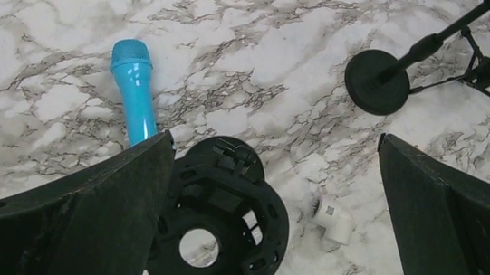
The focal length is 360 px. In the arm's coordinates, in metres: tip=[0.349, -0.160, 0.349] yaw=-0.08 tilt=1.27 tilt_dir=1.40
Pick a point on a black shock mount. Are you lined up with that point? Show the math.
Black shock mount: at (220, 221)
Going straight down, the gripper lands at: (236, 182)
Error right in the image: about -0.005 m
Error up in the image: about -0.023 m
Image right, in the arm's axes = (cos(yaw), sin(yaw)) = (cos(-0.08), sin(-0.08)) = (0.997, -0.080)
Image up, in the arm's axes = (-sin(yaw), cos(yaw)) = (0.080, 0.997)
Move = error right * image right + error up * image up = -0.005 * (0.997, -0.080) + (-0.023) * (0.080, 0.997) = (-0.007, -0.023) m
New position = tip + move = (0.349, -0.160) + (-0.007, -0.023) = (0.342, -0.183) m
Distance to move = sqrt((-0.007)^2 + (-0.023)^2) = 0.024 m
Lined up (within 0.02 m)? 0.024 >= 0.02, so no
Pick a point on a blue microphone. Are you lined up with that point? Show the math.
Blue microphone: at (134, 90)
Going straight down, the gripper lands at: (236, 182)
Error right in the image: about -0.105 m
Error up in the image: about 0.130 m
Image right, in the arm's axes = (cos(yaw), sin(yaw)) = (cos(-0.08), sin(-0.08)) = (0.997, -0.080)
Image up, in the arm's axes = (-sin(yaw), cos(yaw)) = (0.080, 0.997)
Move = error right * image right + error up * image up = -0.105 * (0.997, -0.080) + 0.130 * (0.080, 0.997) = (-0.094, 0.138) m
New position = tip + move = (0.349, -0.160) + (-0.094, 0.138) = (0.255, -0.022) m
Distance to move = sqrt((-0.094)^2 + 0.138^2) = 0.167 m
Lined up (within 0.02 m)? 0.167 >= 0.02, so no
